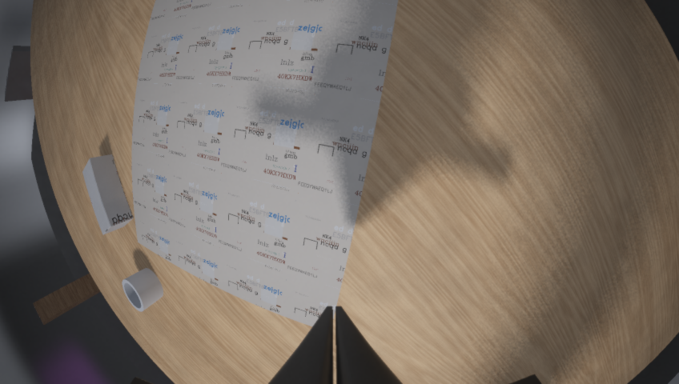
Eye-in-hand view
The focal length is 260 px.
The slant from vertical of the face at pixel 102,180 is 0 degrees.
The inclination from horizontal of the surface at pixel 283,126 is 0 degrees.
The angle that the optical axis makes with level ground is 71 degrees.
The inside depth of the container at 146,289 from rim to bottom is 2.7 cm.
